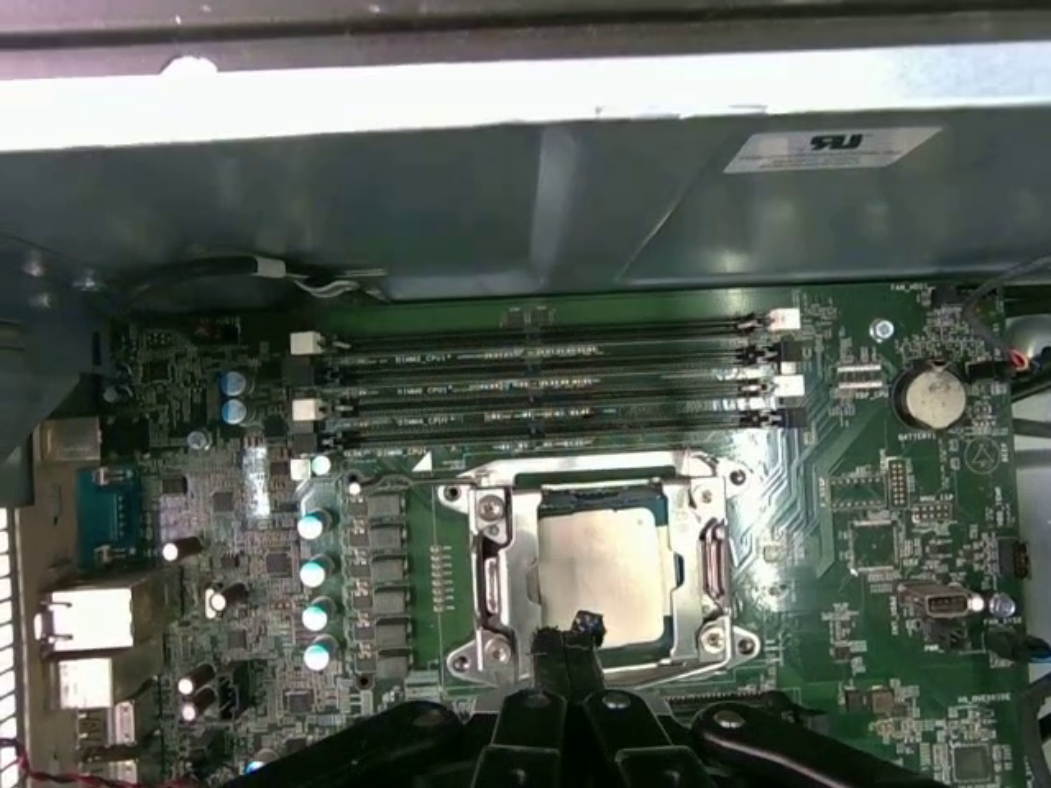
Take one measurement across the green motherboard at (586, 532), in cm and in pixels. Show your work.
Real span ≈ 30.0 cm
Opposite edges: (115, 530), (1017, 534)
Apparent span = √((1017 − 115)² + (534 − 530)²) = 902 px
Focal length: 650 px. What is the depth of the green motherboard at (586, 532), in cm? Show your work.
Depth = focal length × real span / apparent span = 650 × 30.0 / 902 = 21.6 cm
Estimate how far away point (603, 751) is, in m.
0.095
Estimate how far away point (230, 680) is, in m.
0.206
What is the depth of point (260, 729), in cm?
21.3
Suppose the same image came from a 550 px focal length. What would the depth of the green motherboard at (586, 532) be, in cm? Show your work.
Depth = focal length × real span / apparent span = 550 × 30.0 / 902 = 18.3 cm
